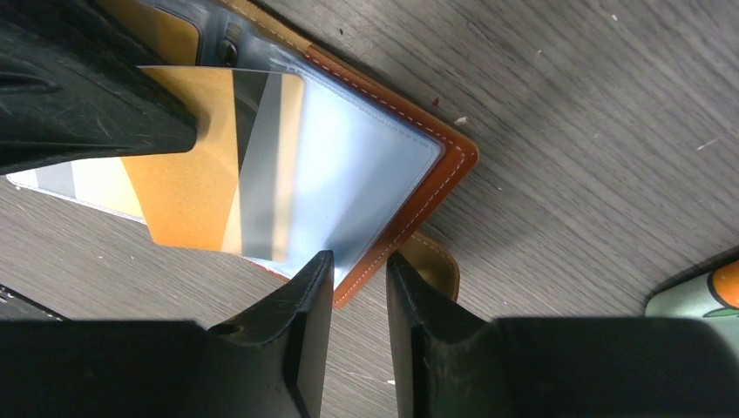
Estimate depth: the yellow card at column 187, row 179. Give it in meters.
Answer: About 0.129 m.
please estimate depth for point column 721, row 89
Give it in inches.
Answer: That's 3.5 in.
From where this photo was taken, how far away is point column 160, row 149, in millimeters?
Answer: Somewhere near 106 mm.
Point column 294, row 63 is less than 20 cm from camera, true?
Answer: Yes
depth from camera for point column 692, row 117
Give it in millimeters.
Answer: Somewhere near 94 mm.
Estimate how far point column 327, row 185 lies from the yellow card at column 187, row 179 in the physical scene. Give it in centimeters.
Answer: Around 4.9 cm, point to point.
